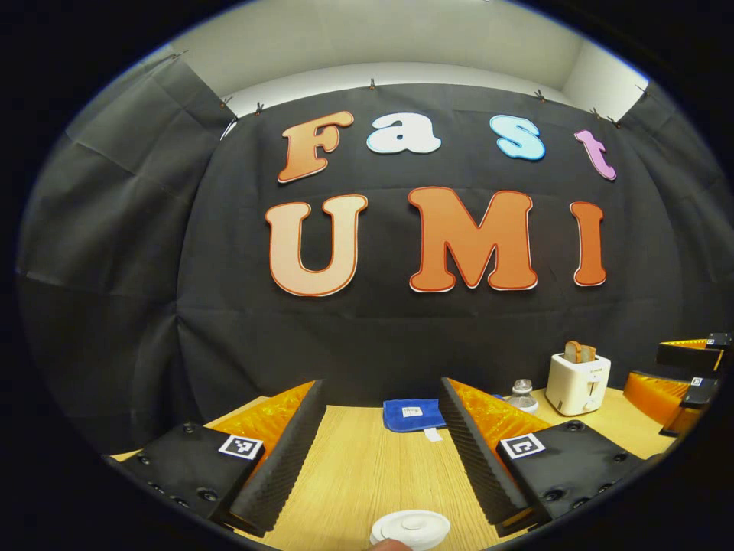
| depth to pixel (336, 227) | 667 mm |
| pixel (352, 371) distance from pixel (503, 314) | 452 mm |
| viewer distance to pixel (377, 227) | 652 mm |
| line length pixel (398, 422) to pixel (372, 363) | 197 mm |
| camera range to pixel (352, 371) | 635 mm |
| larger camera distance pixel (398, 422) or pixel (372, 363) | pixel (372, 363) |
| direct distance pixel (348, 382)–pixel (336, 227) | 497 mm |
